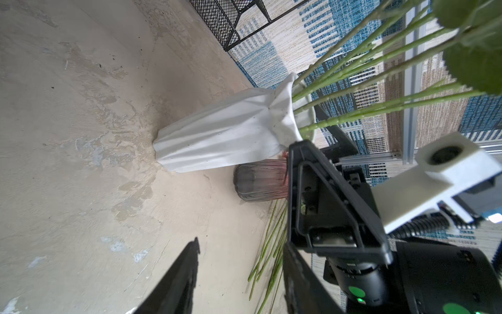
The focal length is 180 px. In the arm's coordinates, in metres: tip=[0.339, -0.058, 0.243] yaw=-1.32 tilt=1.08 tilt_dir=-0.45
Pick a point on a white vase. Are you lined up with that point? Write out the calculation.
White vase: pixel (244, 129)
Going straight down, the gripper lands at: (105, 225)
Gap right in the picture: about 0.059 m
Gap up in the picture: about 0.097 m
Picture right, in the arm's axes = (cos(yaw), sin(yaw)) = (cos(-1.32), sin(-1.32)) = (0.248, -0.969)
Picture up, in the arm's axes = (-sin(yaw), cos(yaw)) = (0.969, 0.248)
Move = gap right * picture right + gap up * picture up = 0.059 * (0.248, -0.969) + 0.097 * (0.969, 0.248) = (0.109, -0.033) m
Goal = tip + move = (0.339, -0.058) + (0.109, -0.033) = (0.448, -0.091) m
Distance to move = sqrt(0.109^2 + (-0.033)^2) = 0.114 m
Lined up (within 0.02 m)? 0.114 >= 0.02, so no
